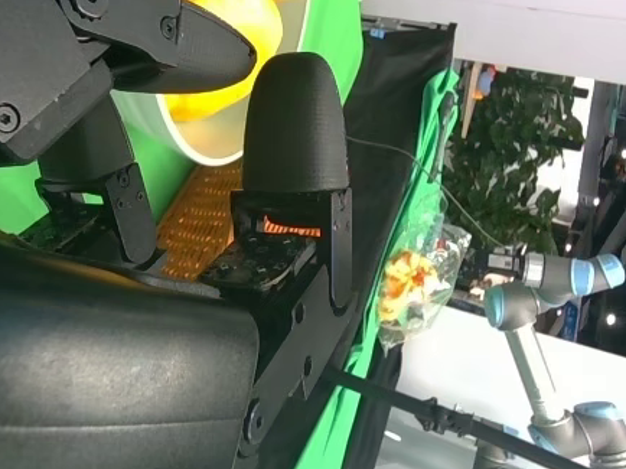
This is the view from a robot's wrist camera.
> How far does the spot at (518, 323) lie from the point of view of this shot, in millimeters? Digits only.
1594
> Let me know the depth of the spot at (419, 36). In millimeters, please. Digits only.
1267
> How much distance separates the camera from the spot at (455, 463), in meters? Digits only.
1.666
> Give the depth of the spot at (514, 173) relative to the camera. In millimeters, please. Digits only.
4501
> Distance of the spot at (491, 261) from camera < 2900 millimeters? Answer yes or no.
yes
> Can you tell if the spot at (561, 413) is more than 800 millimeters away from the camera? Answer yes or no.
yes
